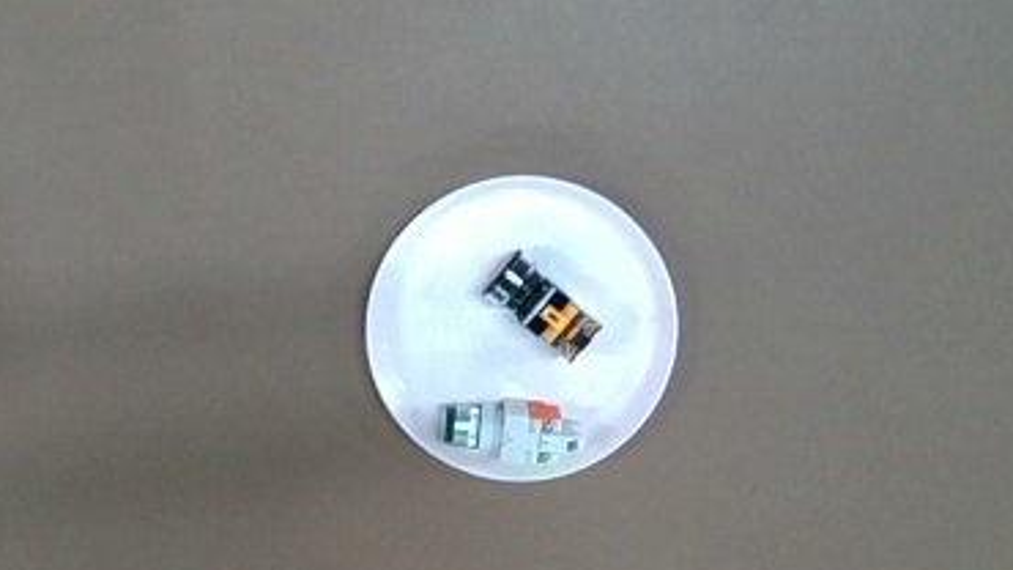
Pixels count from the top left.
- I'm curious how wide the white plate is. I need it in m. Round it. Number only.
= 0.19
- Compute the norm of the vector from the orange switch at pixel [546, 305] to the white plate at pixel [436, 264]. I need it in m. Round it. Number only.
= 0.07
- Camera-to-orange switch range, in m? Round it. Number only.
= 0.61
